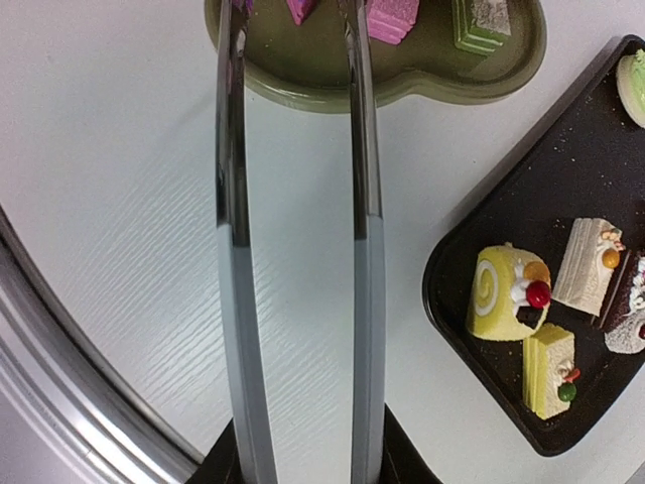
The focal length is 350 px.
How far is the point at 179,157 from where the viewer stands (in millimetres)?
204

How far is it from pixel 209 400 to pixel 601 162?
35.7cm

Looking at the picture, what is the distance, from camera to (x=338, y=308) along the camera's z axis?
0.215 meters

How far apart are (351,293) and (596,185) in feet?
0.721

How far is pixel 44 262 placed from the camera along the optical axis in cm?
20.6

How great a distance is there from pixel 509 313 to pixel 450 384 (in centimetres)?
8.3

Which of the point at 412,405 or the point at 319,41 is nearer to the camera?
the point at 319,41

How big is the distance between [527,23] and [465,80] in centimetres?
8.8

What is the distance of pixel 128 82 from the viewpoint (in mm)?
198

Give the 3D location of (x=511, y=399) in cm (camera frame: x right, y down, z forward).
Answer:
(15.2, 12.2, 22.0)

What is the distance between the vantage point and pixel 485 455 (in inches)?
9.10

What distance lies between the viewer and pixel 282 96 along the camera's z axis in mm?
191

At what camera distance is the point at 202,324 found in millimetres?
213

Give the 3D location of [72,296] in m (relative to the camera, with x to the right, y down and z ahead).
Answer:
(-0.178, 0.040, 0.209)

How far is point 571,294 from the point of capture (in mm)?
196

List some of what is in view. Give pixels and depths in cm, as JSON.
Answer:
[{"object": "green cake", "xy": [479, 22], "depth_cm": 16.7}, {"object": "pink cake", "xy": [391, 18], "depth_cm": 16.8}, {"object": "black tray", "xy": [564, 202], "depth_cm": 21.4}]

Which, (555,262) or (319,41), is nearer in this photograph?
(319,41)

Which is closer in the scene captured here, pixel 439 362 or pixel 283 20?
pixel 283 20
